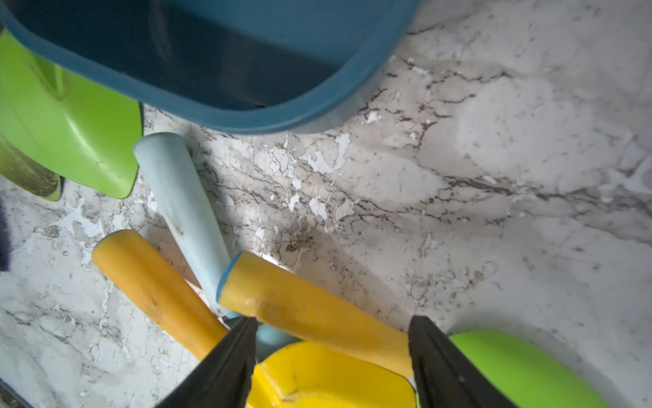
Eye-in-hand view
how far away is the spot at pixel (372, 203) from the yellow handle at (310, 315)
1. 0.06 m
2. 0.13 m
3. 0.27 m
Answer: 1
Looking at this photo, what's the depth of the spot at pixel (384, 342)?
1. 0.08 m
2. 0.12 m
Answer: 2
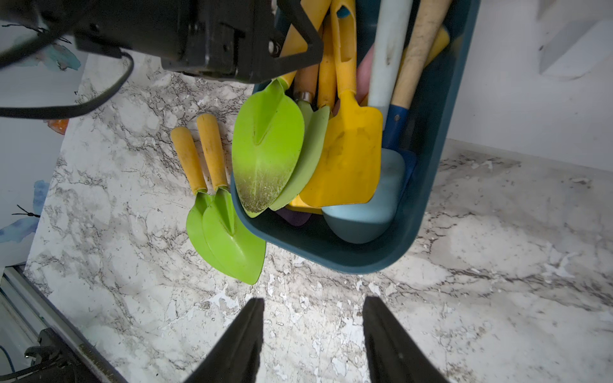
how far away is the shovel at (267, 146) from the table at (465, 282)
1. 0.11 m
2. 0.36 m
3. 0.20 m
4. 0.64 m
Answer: 3
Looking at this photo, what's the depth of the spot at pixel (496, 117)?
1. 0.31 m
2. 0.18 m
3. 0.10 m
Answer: 2
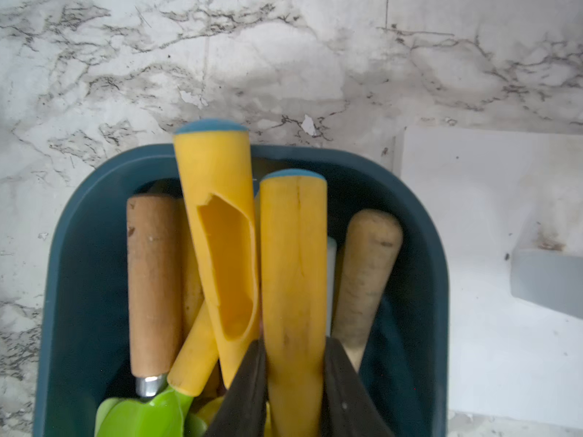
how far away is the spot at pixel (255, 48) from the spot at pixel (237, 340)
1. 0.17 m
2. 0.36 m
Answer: 1
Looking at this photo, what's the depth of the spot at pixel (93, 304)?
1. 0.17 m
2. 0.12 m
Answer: 2
